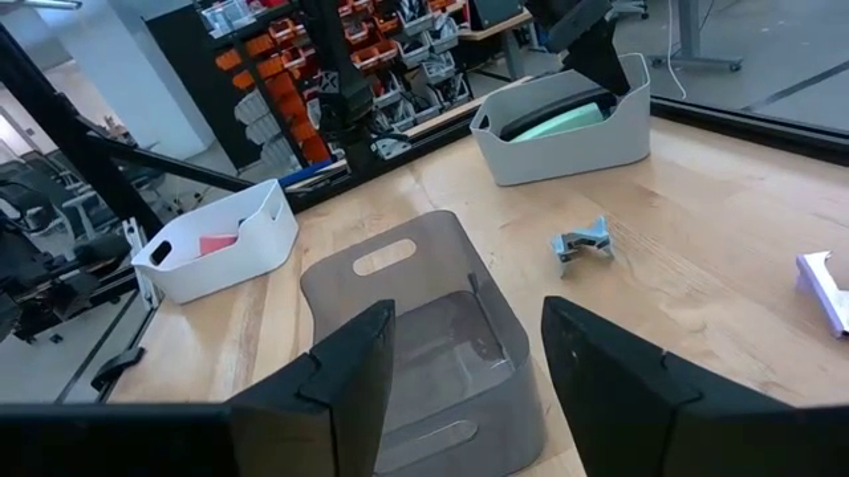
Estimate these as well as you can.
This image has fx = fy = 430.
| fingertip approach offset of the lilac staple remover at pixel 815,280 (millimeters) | 132 |
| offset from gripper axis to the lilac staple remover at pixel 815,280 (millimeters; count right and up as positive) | +220, -54 |
